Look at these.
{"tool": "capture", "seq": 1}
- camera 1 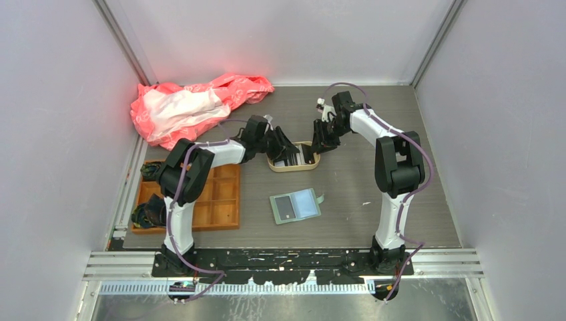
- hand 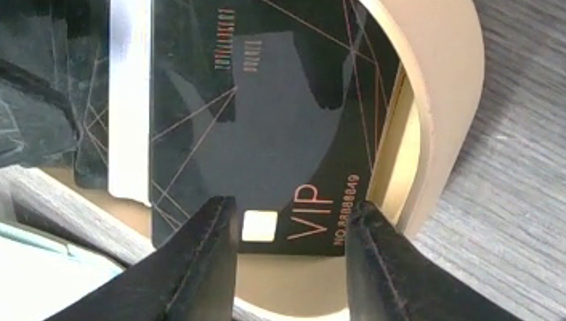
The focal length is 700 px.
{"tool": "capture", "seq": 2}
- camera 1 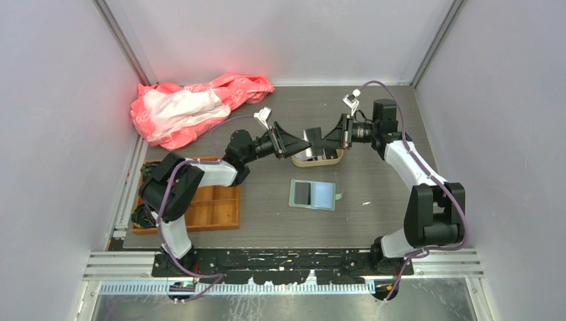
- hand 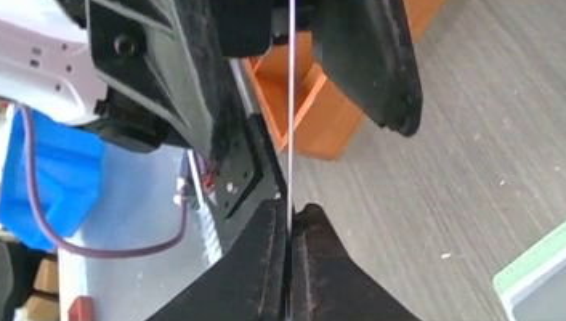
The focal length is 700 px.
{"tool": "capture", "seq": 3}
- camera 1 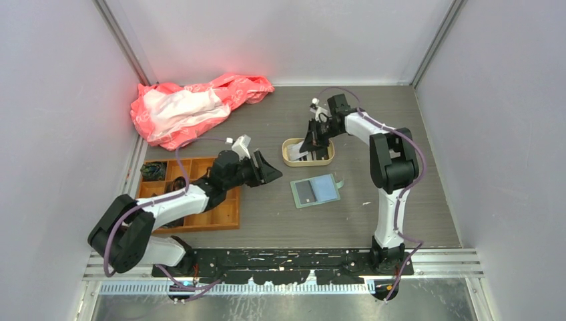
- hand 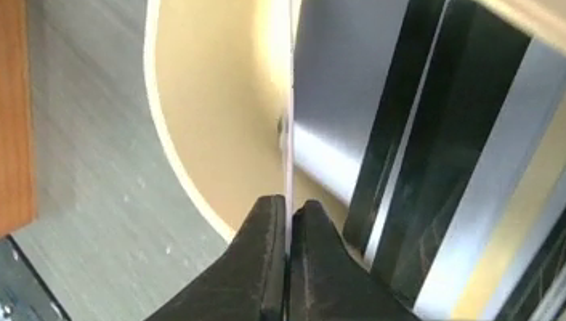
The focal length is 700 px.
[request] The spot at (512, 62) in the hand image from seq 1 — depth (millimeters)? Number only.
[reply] 156
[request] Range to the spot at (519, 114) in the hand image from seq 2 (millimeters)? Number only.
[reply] 376
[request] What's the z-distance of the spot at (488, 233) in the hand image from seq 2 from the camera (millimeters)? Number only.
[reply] 383
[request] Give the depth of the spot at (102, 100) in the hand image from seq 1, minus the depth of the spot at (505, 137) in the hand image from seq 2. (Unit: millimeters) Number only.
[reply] -209
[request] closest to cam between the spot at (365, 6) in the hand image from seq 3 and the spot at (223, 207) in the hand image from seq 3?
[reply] spot at (365, 6) in the hand image from seq 3
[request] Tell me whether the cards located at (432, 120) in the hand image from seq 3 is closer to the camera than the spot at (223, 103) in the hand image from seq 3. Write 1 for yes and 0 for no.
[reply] 1
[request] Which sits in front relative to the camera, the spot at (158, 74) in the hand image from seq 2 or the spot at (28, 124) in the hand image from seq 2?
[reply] spot at (158, 74) in the hand image from seq 2
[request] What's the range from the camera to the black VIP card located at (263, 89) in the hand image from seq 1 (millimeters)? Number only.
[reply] 160
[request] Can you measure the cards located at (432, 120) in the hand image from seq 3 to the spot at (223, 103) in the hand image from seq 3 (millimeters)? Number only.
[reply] 69
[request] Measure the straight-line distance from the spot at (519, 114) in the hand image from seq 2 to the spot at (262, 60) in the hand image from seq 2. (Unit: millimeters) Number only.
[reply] 245
